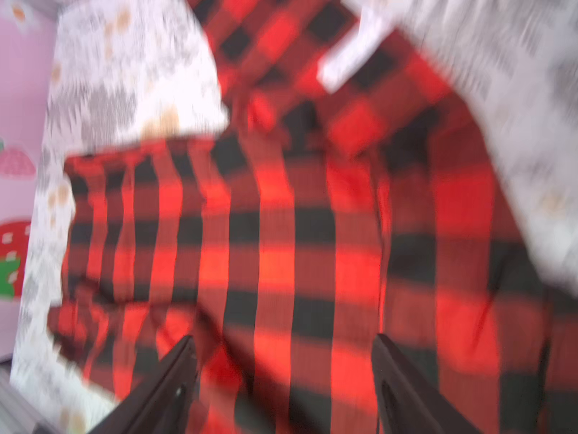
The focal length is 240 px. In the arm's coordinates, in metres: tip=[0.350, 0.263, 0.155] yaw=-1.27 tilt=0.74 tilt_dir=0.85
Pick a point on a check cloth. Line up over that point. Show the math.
Check cloth: at (279, 245)
Where the gripper would land: (347, 293)
Offset right in the picture ≈ -0.066 m
Offset up in the picture ≈ 0.040 m
Picture right, in the arm's axes = (cos(yaw), sin(yaw)) = (cos(-1.27), sin(-1.27)) = (0.296, -0.955)
Picture up, in the arm's axes = (-sin(yaw), cos(yaw)) = (0.955, 0.296)
Move = offset right × picture right + offset up × picture up = -0.066 × (0.296, -0.955) + 0.040 × (0.955, 0.296) = (0.019, 0.075) m
Goal = tip + move = (0.350, 0.263) + (0.019, 0.075) = (0.369, 0.338) m
Distance to move = √(0.019² + 0.075²) = 0.077 m
Lined up before the move (within 0.02 m)? 0.077 ≥ 0.02, so no
